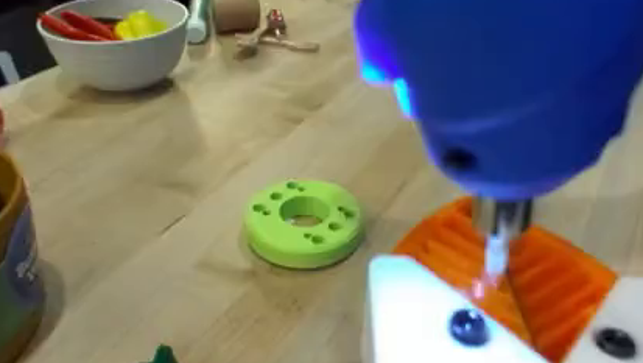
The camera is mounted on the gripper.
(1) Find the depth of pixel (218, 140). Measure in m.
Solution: 0.543 m
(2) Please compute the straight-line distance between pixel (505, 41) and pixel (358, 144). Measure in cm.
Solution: 46.8 cm
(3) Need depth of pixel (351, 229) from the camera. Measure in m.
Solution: 0.408 m
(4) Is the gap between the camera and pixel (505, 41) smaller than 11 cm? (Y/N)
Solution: Y
